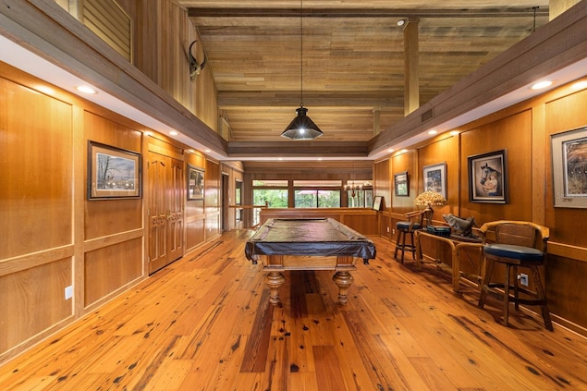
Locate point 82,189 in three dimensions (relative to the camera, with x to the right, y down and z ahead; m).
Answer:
(-2.31, -0.07, 2.57)

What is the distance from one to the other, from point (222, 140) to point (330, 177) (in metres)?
5.96

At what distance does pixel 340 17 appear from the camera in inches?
186

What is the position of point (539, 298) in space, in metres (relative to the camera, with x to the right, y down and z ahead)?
(2.46, 1.03, 2.33)

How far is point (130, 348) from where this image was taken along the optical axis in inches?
80.3

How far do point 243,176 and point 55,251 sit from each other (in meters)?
9.05

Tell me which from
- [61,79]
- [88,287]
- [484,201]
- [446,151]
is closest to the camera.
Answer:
[61,79]

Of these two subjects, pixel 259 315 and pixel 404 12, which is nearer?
pixel 259 315

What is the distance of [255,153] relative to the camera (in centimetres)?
686

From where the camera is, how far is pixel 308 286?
11.2ft

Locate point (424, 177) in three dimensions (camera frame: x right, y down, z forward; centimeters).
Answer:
(265, -35, 471)

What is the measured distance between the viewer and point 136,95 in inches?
109

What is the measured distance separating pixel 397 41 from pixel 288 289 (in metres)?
5.89

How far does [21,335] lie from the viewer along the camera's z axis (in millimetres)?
1996

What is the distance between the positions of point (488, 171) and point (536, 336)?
1.97m

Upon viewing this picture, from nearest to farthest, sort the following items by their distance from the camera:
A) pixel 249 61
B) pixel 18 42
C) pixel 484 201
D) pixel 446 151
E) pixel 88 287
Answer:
pixel 18 42 → pixel 88 287 → pixel 484 201 → pixel 446 151 → pixel 249 61

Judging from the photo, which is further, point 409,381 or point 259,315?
point 259,315

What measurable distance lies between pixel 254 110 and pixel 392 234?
6137mm

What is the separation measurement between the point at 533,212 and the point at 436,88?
563 cm

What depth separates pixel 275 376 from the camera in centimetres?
170

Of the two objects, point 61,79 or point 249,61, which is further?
point 249,61

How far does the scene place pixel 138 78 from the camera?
110 inches

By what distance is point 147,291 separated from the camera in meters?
3.22
